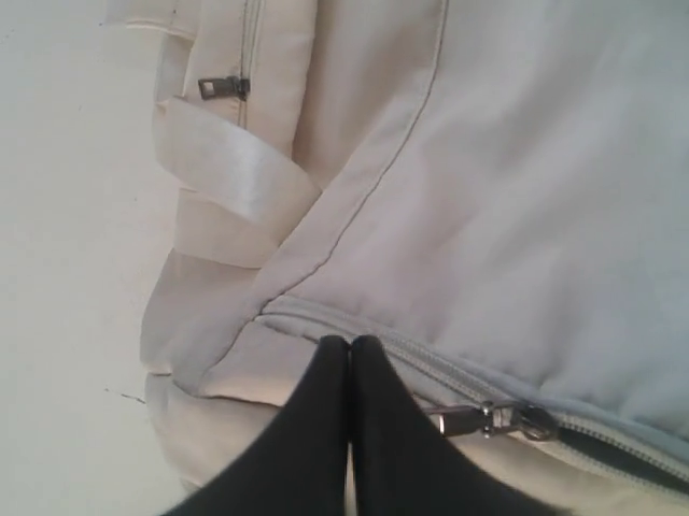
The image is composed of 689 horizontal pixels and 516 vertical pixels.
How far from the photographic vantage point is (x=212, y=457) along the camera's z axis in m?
0.192

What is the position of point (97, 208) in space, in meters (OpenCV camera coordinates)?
(-0.187, -0.020, 0.407)

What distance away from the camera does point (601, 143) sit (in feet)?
0.728

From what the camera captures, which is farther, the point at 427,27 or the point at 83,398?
the point at 83,398

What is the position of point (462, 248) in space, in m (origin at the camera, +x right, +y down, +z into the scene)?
(0.052, 0.006, 0.231)

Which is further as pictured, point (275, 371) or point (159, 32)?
point (159, 32)

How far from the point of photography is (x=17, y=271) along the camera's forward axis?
428 mm

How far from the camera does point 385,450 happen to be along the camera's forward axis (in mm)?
74

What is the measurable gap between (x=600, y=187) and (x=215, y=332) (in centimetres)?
16.6

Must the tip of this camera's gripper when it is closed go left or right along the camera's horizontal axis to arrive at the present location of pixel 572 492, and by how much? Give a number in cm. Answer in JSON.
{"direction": "right", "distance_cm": 6.6}

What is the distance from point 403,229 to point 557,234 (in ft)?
0.210

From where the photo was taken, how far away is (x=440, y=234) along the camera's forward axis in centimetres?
23.6

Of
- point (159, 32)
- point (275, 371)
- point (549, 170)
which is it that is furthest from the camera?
point (159, 32)

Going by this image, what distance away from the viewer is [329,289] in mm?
223

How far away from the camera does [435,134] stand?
0.252 m

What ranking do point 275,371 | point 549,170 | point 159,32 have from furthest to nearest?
point 159,32
point 549,170
point 275,371

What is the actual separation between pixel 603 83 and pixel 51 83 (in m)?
0.391

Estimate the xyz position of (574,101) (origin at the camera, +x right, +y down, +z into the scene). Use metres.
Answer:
(0.100, -0.057, 0.230)

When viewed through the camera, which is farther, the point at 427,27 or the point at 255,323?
the point at 427,27

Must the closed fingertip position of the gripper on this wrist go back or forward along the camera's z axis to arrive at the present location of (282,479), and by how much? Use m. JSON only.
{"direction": "back", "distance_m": 0.054}

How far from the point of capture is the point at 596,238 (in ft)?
0.698

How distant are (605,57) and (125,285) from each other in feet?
1.130

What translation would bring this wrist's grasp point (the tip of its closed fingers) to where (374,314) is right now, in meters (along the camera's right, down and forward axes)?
(0.011, 0.000, 0.094)

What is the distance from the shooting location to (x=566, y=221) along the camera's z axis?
21.9cm

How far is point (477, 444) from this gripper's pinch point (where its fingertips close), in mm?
66

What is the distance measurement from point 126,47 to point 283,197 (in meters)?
0.228

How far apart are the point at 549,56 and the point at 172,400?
214mm
